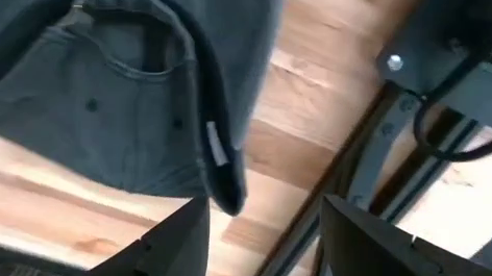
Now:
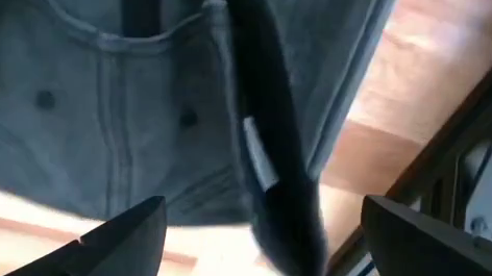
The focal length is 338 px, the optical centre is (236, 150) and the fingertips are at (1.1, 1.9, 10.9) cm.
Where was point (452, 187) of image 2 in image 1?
[345, 177]
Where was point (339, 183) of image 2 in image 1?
[282, 177]
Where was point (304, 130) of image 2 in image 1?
[232, 129]
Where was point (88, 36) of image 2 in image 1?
[121, 70]
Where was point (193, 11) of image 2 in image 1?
[179, 60]
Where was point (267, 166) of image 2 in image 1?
[222, 154]
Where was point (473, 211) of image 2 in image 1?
[355, 191]
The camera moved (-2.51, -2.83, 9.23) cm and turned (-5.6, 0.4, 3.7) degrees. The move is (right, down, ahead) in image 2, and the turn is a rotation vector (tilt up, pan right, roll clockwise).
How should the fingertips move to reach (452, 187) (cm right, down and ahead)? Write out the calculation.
Match in image 1: (345, 177)
Lens distortion: small
Without the rotation = (345, 177) rotated by (5.6, -0.4, -3.7) degrees = (343, 137)
Disparity in x = 343 - 452 = -109 px
Pixels from centre = 343 - 236 = 107 px
Depth = (focal length × move right - pixels from centre × move ahead) / disparity = (338 × (-2.51) - 107 × 9.23) / (-109) = (-848.38 - 987.61) / (-109) = -1835.99 / (-109) = 16.8 cm
Right of the camera = (x - centre x) × depth / focal length = (452 - 236) × 16.8 / 338 = 10.7 cm
Down from the camera = (y - centre y) × depth / focal length = (187 - 150) × 16.8 / 338 = 1.8 cm
Offset = (right, down, depth) - fingertips = (10.7, 1.8, 16.8) - (1.1, 1.9, 10.9) = (9.6, -0.1, 5.9) cm
Between the fingers? no
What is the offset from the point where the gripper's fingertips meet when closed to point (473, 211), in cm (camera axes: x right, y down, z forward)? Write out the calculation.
Match in image 1: (355, 191)
Lens distortion: small
Without the rotation = (355, 191) rotated by (5.6, -0.4, -3.7) degrees = (353, 150)
Disparity in x = 353 - 473 = -120 px
Pixels from centre = 353 - 236 = 117 px
Depth = (focal length × move right - pixels from centre × move ahead) / disparity = (338 × (-2.51) - 117 × 9.23) / (-120) = (-848.38 - 1079.91) / (-120) = -1928.29 / (-120) = 16.1 cm
Right of the camera = (x - centre x) × depth / focal length = (473 - 236) × 16.1 / 338 = 11.3 cm
Down from the camera = (y - centre y) × depth / focal length = (211 - 150) × 16.1 / 338 = 2.9 cm
Offset = (right, down, depth) - fingertips = (11.3, 2.9, 16.1) - (1.1, 1.9, 10.9) = (10.2, 1.0, 5.2) cm
Between the fingers? no
